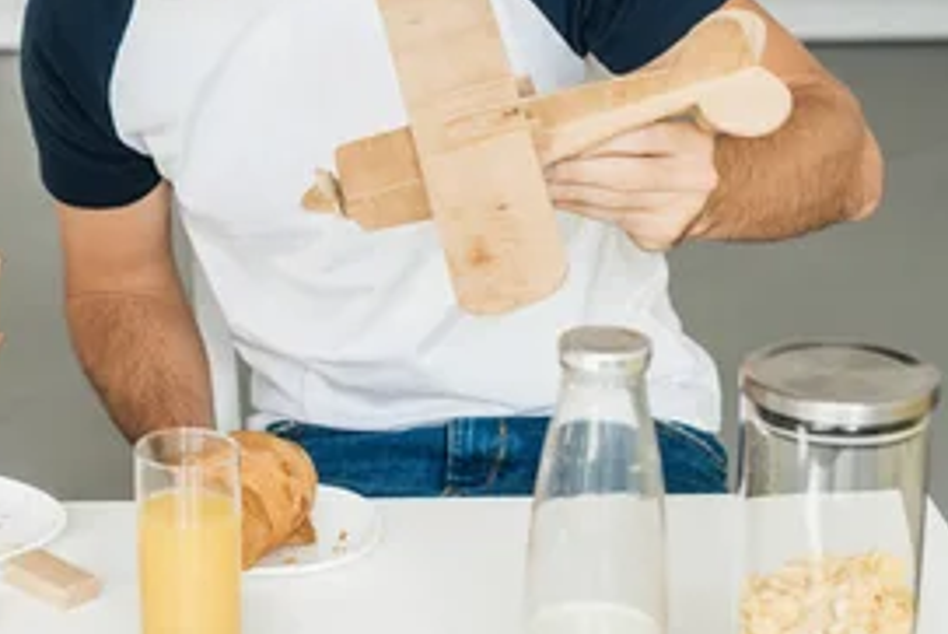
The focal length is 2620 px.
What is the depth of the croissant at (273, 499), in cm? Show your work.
Opposite edges: (244, 429), (256, 565)
Real span ≈ 7.7 cm
Span in the image = sqrt((256 - 244)^2 + (565 - 429)^2) = 137 px
Distance = focal length * real span / span in the image = 2620 * 7.7 / 137 = 147.3 cm
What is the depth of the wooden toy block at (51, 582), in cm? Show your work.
Opposite edges: (9, 561), (93, 600)
Real span ≈ 5.3 cm
Span in the image = sqrt((93 - 9)^2 + (600 - 561)^2) = 93 px
Distance = focal length * real span / span in the image = 2620 * 5.3 / 93 = 149.3 cm
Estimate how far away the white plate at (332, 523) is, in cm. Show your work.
Opposite edges: (248, 573), (376, 502)
Real span ≈ 8.6 cm
Span in the image = sqrt((376 - 248)^2 + (573 - 502)^2) = 146 px
Distance = focal length * real span / span in the image = 2620 * 8.6 / 146 = 154.3 cm
